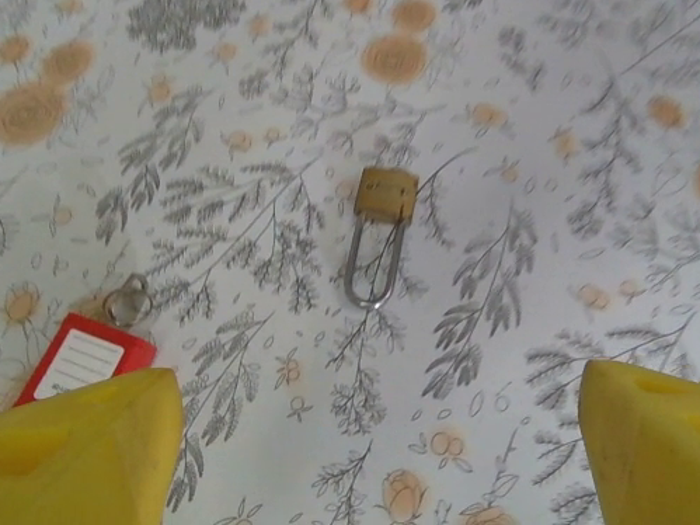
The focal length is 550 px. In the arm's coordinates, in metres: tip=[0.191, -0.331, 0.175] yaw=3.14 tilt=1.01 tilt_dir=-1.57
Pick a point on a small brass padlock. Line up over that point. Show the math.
Small brass padlock: at (383, 222)
Going straight down, the gripper lands at: (376, 472)
Gap right in the image ≈ 0.006 m
Gap up in the image ≈ 0.115 m
Image right, in the arm's axes = (cos(yaw), sin(yaw)) = (cos(3.14), sin(3.14)) = (-1.000, 0.002)
Image up, in the arm's axes = (-sin(yaw), cos(yaw)) = (-0.002, -1.000)
Move = gap right * image right + gap up * image up = 0.006 * (-1.000, 0.002) + 0.115 * (-0.002, -1.000) = (-0.006, -0.115) m
Goal = tip + move = (0.191, -0.331) + (-0.006, -0.115) = (0.185, -0.446) m
Length of the move = sqrt((-0.006)^2 + (-0.115)^2) = 0.115 m
Lined up before moving (within 0.02 m)? 0.115 >= 0.02, so no
